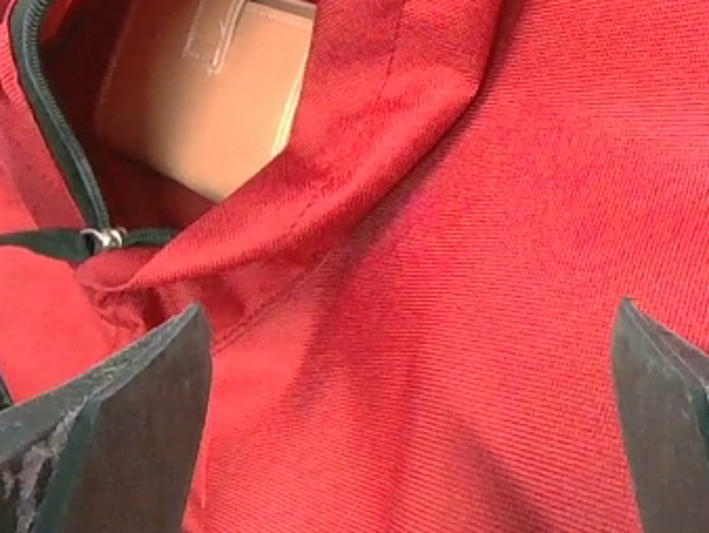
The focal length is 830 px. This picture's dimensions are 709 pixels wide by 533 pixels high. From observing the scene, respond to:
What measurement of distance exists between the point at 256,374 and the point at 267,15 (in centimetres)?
12.1

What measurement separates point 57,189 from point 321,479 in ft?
0.396

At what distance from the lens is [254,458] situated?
26.7 cm

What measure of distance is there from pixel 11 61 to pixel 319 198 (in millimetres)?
92

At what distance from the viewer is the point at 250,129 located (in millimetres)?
273

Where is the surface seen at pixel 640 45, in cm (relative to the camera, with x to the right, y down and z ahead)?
(6.8, -5.2, 18.7)

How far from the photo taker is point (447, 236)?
233 mm

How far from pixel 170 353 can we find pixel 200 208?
0.166 m

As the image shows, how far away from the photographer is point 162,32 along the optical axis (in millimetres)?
305

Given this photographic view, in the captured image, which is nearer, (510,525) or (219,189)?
(510,525)

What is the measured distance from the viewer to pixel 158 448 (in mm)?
127

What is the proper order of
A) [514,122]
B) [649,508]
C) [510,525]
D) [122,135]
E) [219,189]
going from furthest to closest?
1. [122,135]
2. [219,189]
3. [514,122]
4. [510,525]
5. [649,508]

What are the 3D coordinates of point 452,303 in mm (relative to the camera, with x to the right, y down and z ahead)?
(27, 10, 225)

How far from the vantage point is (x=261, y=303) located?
11.44 inches

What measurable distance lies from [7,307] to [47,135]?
0.498 feet

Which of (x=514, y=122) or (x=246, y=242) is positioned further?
(x=246, y=242)

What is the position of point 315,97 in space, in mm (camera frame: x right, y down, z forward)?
(-11, -51, 249)

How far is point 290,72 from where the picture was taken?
0.263 m

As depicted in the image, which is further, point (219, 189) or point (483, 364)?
point (219, 189)

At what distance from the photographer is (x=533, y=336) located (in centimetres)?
20.3

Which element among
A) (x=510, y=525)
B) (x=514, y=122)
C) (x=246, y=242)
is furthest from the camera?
(x=246, y=242)

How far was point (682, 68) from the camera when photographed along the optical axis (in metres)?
0.179

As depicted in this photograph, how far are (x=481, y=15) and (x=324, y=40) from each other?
49mm
